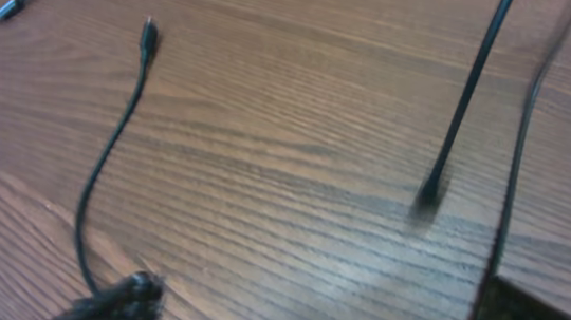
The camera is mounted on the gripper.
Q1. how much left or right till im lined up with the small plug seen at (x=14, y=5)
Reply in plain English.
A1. For the small plug seen at (x=14, y=5): 12.3 inches to the left.

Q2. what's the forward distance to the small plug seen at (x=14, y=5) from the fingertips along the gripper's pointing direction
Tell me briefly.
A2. 12.0 inches in the pointing direction.

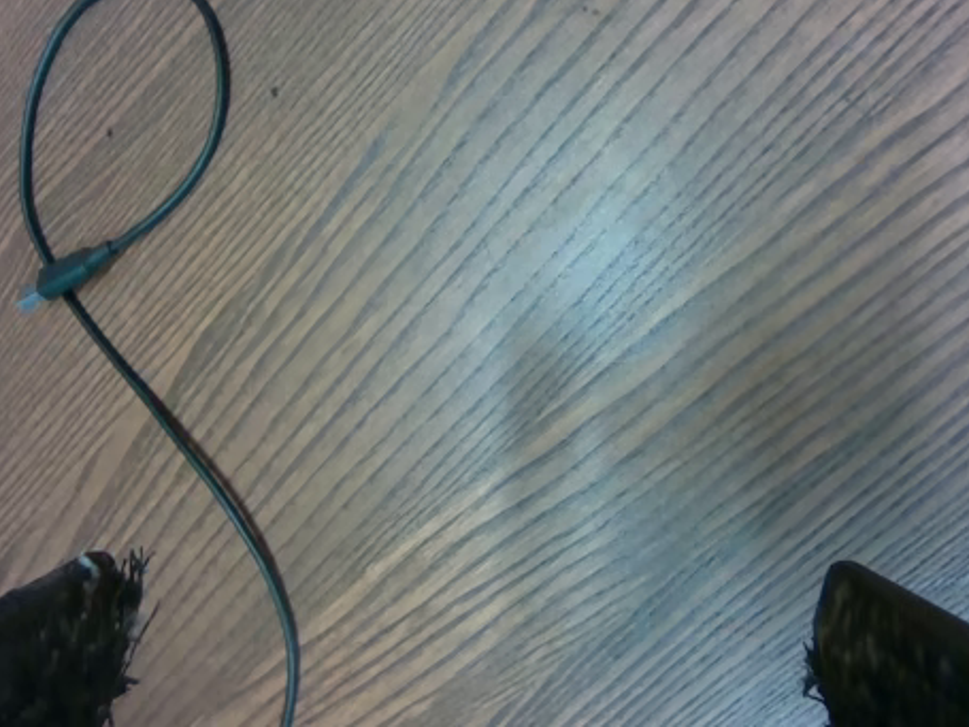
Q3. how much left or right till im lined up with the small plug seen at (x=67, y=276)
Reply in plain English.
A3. For the small plug seen at (x=67, y=276): 7.3 inches to the left.

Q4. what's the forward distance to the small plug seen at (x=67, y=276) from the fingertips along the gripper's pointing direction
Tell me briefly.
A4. 8.4 inches in the pointing direction.

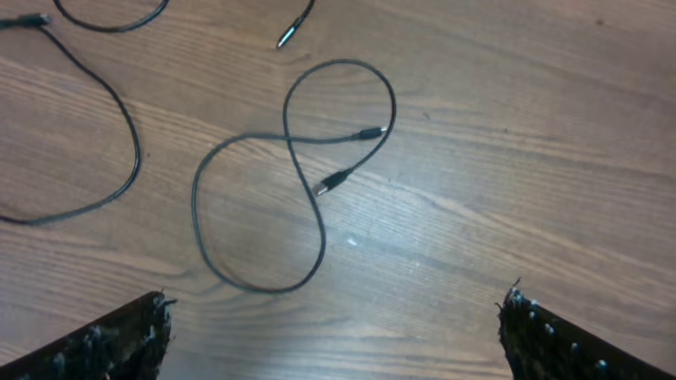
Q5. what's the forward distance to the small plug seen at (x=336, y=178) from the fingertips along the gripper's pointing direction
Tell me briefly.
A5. 11.3 inches in the pointing direction.

